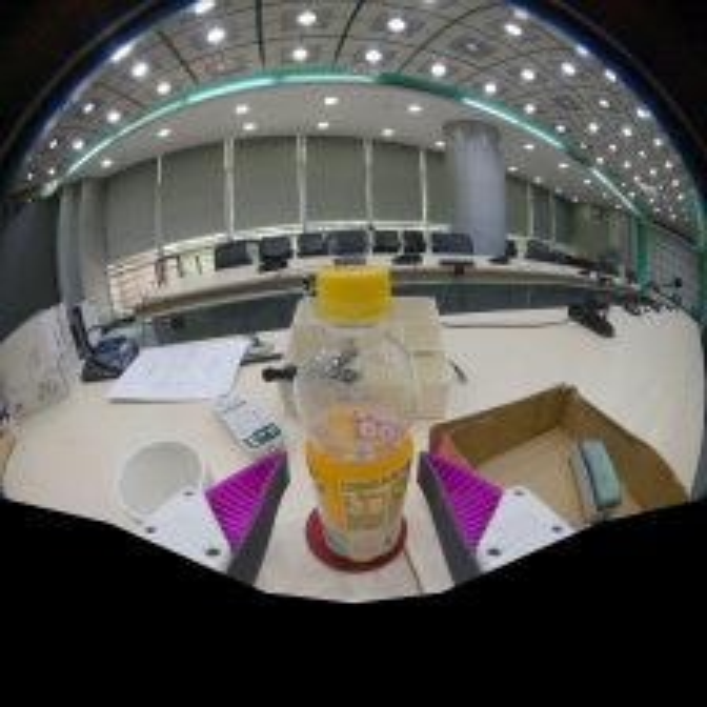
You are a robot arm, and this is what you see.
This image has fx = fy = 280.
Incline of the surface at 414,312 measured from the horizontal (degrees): 47 deg
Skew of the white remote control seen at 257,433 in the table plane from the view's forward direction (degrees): 46 deg
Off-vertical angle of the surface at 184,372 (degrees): 88 deg
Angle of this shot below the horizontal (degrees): 25 deg
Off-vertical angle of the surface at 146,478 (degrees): 4 deg
